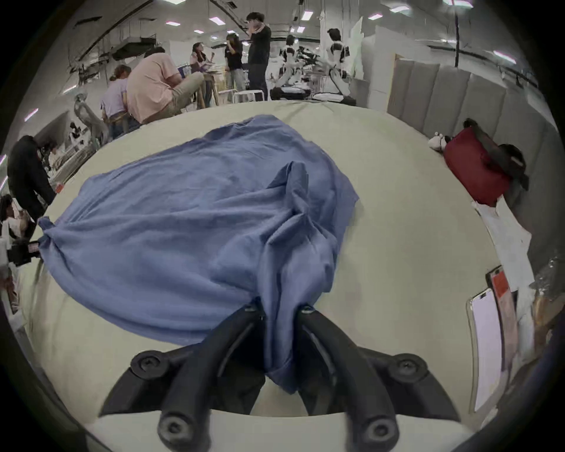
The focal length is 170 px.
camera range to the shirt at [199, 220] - 13.7 centimeters
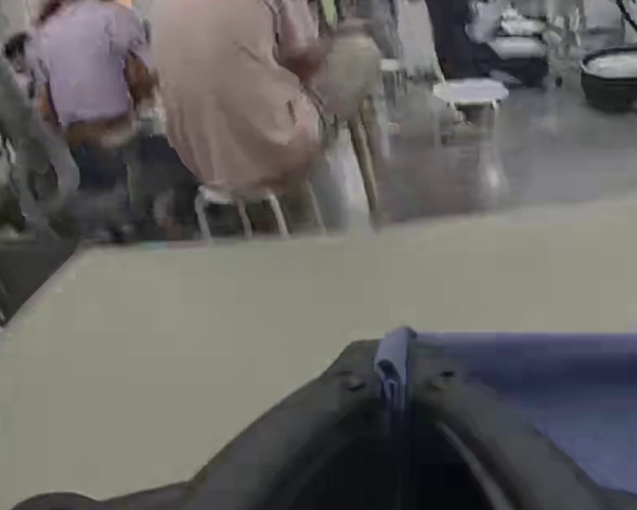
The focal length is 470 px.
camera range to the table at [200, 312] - 80.8 centimeters
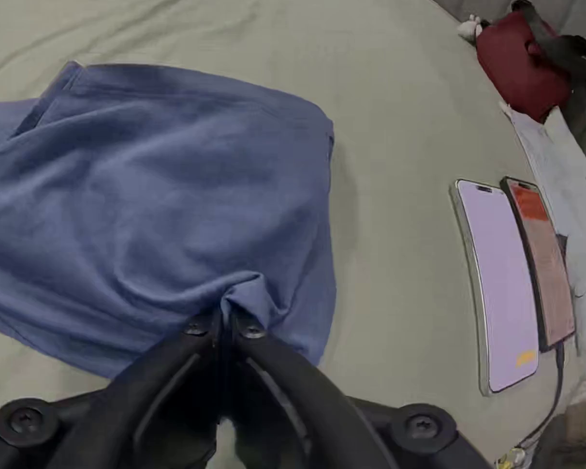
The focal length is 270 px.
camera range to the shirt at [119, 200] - 11.1 centimeters
